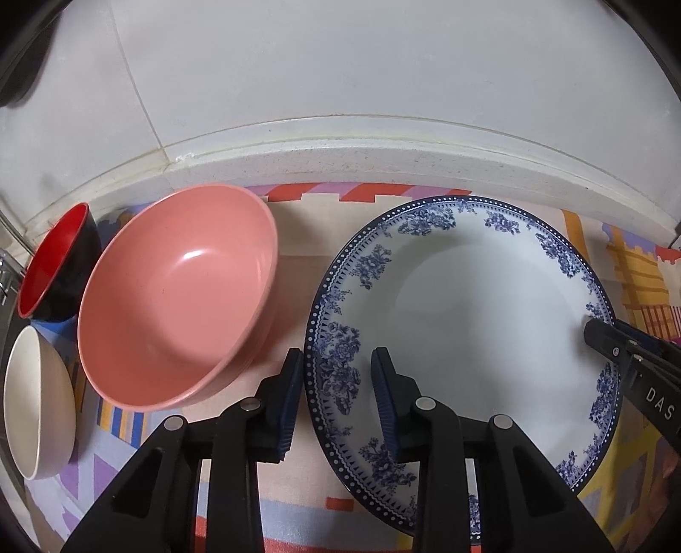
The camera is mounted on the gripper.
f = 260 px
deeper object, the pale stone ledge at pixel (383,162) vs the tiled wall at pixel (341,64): pale stone ledge
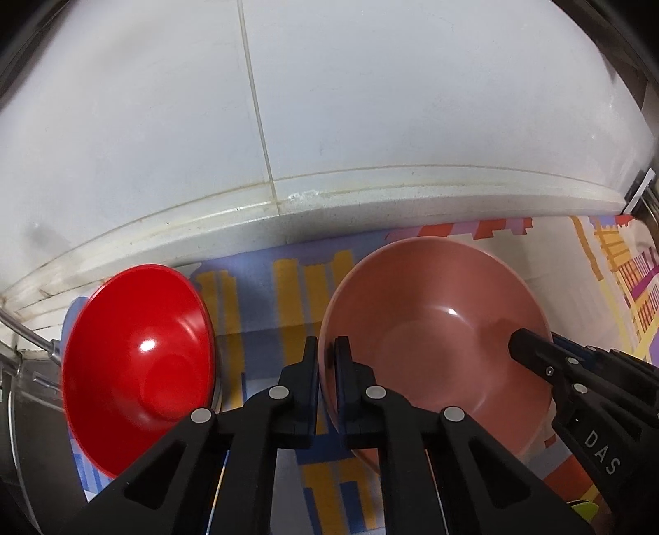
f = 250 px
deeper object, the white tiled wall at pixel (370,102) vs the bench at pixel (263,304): bench
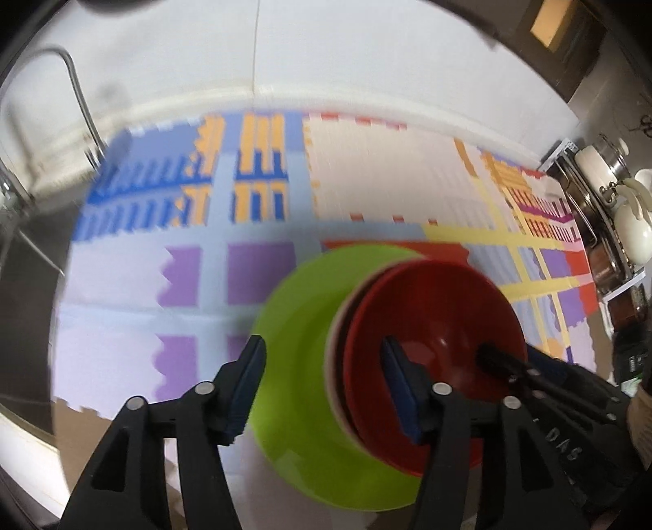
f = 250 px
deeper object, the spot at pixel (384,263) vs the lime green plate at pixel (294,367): spot at pixel (384,263)
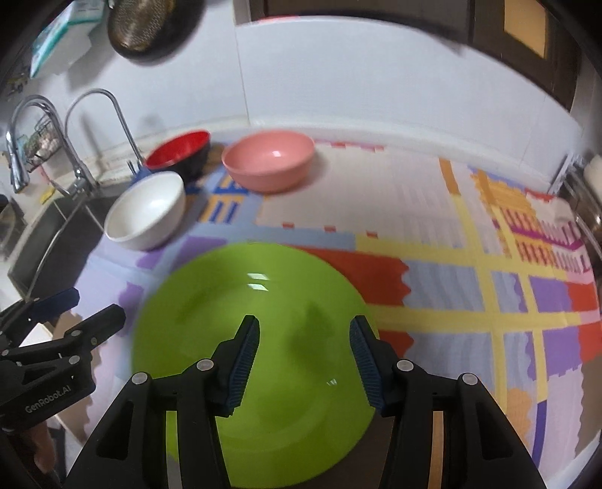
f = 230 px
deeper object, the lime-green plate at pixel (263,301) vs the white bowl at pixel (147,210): white bowl
